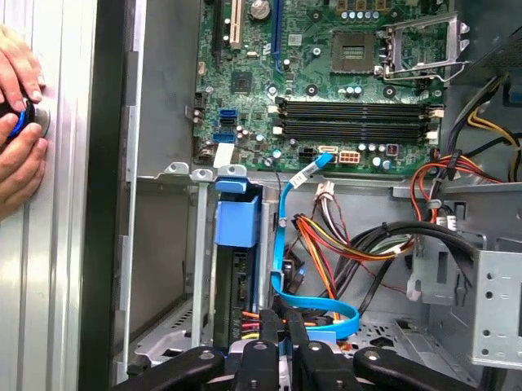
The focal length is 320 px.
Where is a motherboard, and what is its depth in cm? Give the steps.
Position in the image: (303, 79)
Opposite edges: (197, 79), (443, 88)
Apparent size = √((443 − 197)² + (88 − 79)²) = 246 px
True size ≈ 24.8 cm
Depth = focal length × true size / apparent size = 320 × 24.8 / 246 = 32.3 cm
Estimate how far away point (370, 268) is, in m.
0.332
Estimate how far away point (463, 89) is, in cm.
31.6
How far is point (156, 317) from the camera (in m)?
0.272
